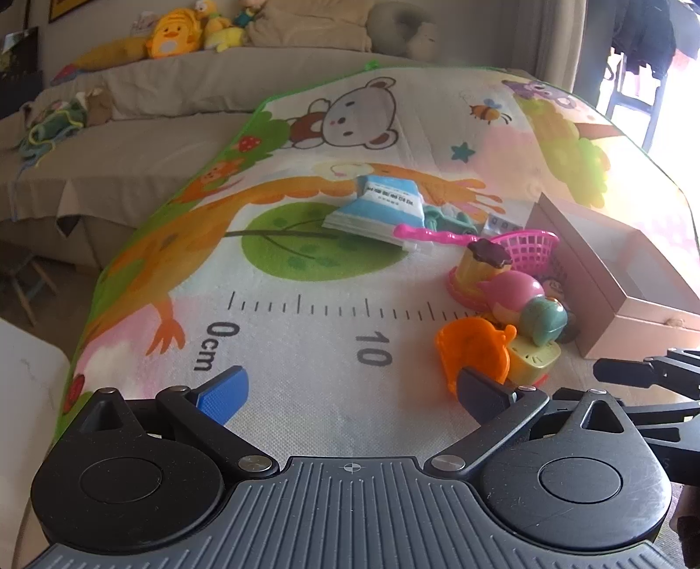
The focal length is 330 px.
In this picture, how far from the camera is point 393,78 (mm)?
637 mm
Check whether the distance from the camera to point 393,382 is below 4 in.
no
